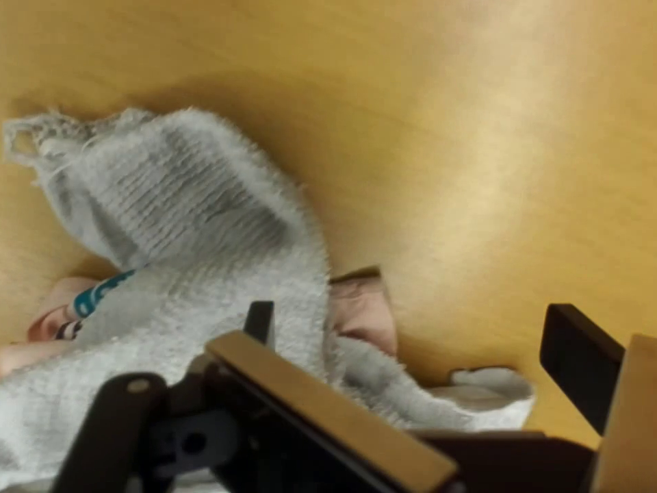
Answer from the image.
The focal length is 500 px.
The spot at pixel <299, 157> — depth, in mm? 262 millimetres.
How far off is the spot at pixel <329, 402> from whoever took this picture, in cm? Its depth is about 9.3 centimetres.
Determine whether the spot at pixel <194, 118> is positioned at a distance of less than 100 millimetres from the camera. Nope
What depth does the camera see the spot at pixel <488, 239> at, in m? Its depth is about 0.281 metres.
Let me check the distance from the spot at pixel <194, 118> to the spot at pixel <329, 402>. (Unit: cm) That's roughly 18.2 centimetres.
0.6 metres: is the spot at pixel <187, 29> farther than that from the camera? Nope
